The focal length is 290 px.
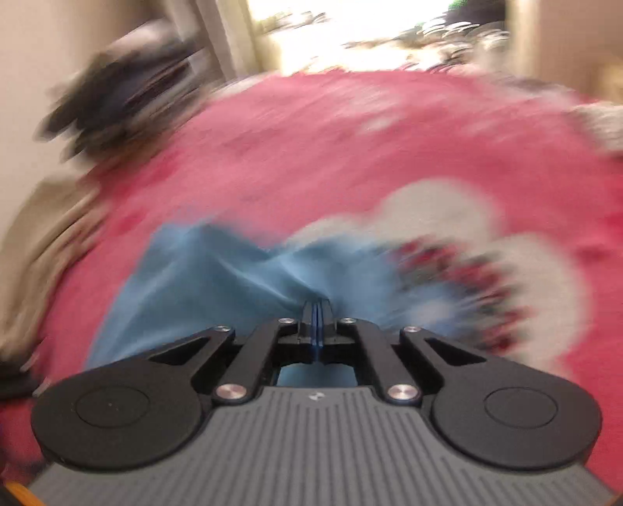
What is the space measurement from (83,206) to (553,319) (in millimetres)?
448

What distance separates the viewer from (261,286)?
0.551ft

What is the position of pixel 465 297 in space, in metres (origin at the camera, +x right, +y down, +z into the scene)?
(0.088, 0.032, 0.154)

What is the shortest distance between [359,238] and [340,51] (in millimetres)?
2590

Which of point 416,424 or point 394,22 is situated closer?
point 416,424

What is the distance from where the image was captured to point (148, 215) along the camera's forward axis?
27.2 cm

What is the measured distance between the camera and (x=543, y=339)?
123 mm

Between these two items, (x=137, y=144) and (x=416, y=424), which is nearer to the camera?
(x=416, y=424)

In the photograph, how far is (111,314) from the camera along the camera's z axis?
0.581ft

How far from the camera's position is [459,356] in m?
0.073

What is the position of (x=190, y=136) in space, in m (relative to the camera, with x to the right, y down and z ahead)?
(-0.187, -0.163, 0.384)

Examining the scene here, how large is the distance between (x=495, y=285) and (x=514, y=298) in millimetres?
15

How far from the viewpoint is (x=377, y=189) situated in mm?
230

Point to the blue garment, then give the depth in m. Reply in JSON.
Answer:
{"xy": [217, 268], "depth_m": 0.183}

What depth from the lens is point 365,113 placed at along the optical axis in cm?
32.2

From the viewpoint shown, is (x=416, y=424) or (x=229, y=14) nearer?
(x=416, y=424)

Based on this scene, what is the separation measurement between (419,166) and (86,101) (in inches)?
17.78

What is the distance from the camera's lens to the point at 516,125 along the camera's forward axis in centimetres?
26.8
